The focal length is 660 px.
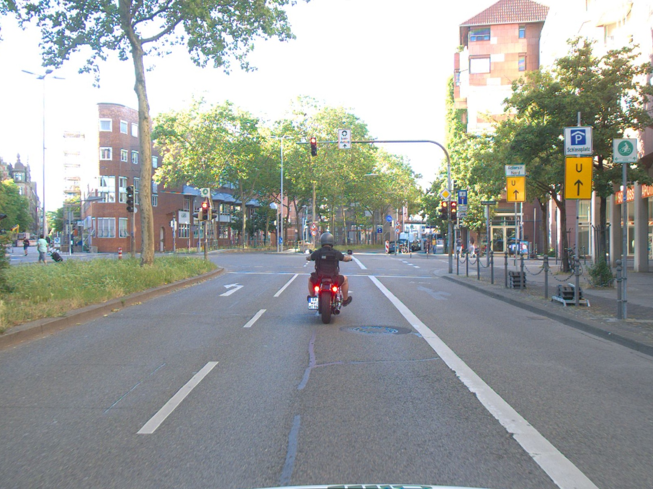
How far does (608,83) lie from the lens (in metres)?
18.6

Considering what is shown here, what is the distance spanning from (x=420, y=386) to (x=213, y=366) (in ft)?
8.54

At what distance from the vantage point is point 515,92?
25.2 m

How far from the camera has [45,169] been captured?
3783 cm

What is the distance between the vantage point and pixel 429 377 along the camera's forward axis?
7.33m

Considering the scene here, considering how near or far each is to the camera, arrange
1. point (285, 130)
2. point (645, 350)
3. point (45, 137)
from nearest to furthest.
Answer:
point (645, 350), point (45, 137), point (285, 130)

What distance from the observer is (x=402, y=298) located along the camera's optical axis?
16965mm

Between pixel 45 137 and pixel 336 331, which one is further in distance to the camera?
pixel 45 137

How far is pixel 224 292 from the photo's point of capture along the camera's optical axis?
18.2m

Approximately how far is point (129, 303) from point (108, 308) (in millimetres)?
1496

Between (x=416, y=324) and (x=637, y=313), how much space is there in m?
4.34

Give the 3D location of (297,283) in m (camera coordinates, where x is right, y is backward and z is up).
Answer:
(-0.96, -21.87, -1.24)

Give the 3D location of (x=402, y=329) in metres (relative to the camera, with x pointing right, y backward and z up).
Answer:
(1.32, -11.34, -1.39)

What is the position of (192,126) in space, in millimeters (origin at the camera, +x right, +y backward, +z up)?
(-14102, -69746, 11836)

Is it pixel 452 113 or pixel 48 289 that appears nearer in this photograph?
pixel 48 289

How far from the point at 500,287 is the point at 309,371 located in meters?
13.1

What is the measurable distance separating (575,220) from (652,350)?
138ft

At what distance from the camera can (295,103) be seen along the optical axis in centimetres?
7174

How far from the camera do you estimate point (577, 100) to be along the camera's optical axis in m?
17.6

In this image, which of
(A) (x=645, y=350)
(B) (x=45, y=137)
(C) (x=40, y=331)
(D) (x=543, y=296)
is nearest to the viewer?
(A) (x=645, y=350)

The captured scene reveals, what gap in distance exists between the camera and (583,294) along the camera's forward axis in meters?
16.7

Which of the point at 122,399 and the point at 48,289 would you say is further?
the point at 48,289

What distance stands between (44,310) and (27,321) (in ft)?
2.39
